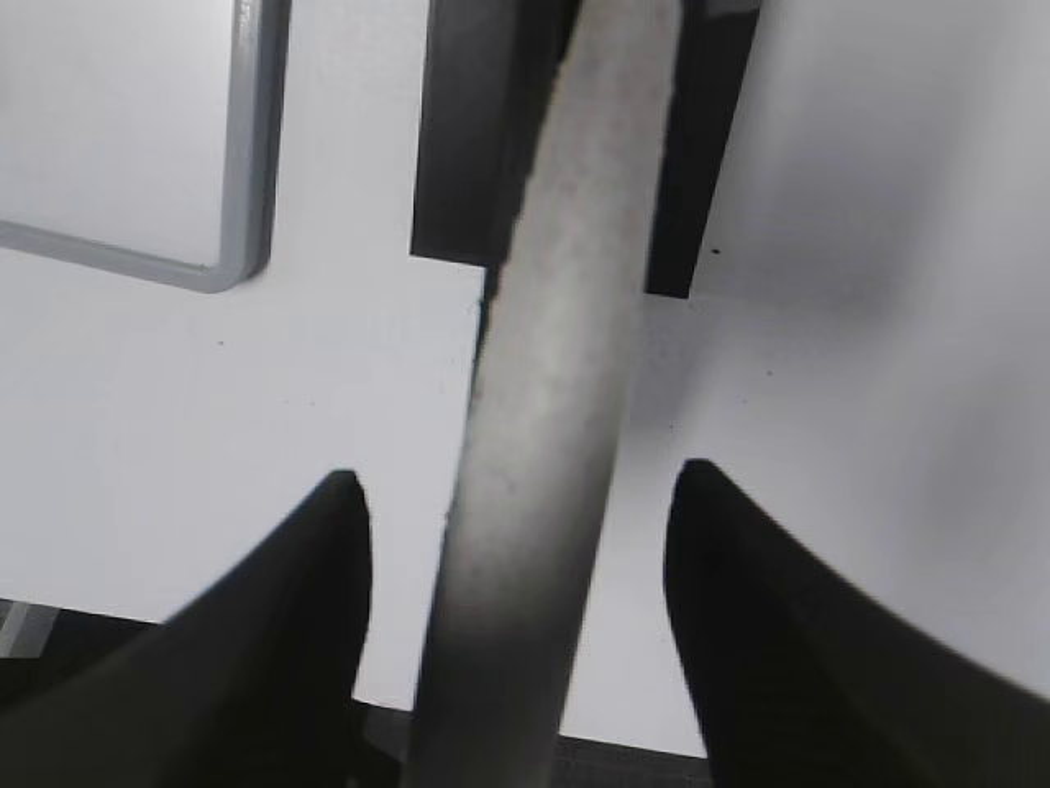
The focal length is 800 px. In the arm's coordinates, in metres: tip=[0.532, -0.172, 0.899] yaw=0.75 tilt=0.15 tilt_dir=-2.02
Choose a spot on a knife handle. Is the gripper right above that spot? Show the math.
Knife handle: pixel (550, 363)
Going straight down, the gripper lands at: (520, 532)
Offset right in the picture ≈ 0.006 m
Offset up in the picture ≈ 0.041 m
Picture right, in the arm's axes = (cos(yaw), sin(yaw)) = (cos(0.75), sin(0.75)) = (0.732, 0.682)
Picture up, in the arm's axes = (-sin(yaw), cos(yaw)) = (-0.682, 0.732)
Move = offset right × picture right + offset up × picture up = 0.006 × (0.732, 0.682) + 0.041 × (-0.682, 0.732) = (-0.024, 0.034) m
Goal = tip + move = (0.532, -0.172) + (-0.024, 0.034) = (0.508, -0.138) m
Length of the move = √((-0.024)² + 0.034²) = 0.042 m
Lined up (within 0.02 m)? 0.042 ≥ 0.02, so no
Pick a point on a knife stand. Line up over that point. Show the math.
Knife stand: pixel (468, 115)
Going straight down, the gripper lands at: (520, 532)
Offset right in the picture ≈ -0.027 m
Offset up in the picture ≈ 0.040 m
Picture right, in the arm's axes = (cos(yaw), sin(yaw)) = (cos(0.75), sin(0.75)) = (0.732, 0.682)
Picture up, in the arm's axes = (-sin(yaw), cos(yaw)) = (-0.682, 0.732)
Move = offset right × picture right + offset up × picture up = -0.027 × (0.732, 0.682) + 0.040 × (-0.682, 0.732) = (-0.047, 0.011) m
Goal = tip + move = (0.532, -0.172) + (-0.047, 0.011) = (0.485, -0.161) m
Length of the move = √((-0.047)² + 0.011²) = 0.048 m
Lined up to begin with (within 0.02 m)? 0.048 ≥ 0.02, so no
